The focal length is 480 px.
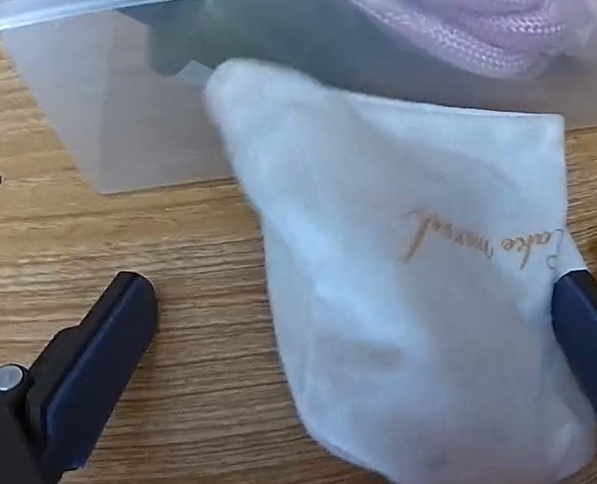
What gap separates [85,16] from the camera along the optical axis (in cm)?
7.3

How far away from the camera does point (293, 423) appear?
11.4 cm

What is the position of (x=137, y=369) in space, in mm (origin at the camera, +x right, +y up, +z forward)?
(-42, -34, 117)

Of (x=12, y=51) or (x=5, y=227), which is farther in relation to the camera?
(x=5, y=227)

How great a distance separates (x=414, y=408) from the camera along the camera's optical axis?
8.4cm

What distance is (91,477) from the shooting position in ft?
0.34

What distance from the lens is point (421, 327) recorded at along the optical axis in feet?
0.27

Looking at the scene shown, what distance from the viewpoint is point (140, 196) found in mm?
137

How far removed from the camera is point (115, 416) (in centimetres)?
11.1

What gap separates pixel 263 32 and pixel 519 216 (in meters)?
0.07

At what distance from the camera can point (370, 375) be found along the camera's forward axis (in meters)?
0.09

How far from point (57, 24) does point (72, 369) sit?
0.06m

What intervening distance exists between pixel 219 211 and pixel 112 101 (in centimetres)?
4.8

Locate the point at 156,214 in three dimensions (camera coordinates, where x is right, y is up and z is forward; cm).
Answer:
(-4.1, 0.7, 13.5)

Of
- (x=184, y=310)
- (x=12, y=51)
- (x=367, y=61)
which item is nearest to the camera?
(x=12, y=51)

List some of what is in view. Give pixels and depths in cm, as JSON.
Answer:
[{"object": "white drawstring pouch", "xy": [417, 284], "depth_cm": 8.6}]

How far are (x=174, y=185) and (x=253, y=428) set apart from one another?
0.07 meters

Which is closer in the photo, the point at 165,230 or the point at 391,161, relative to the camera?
the point at 391,161
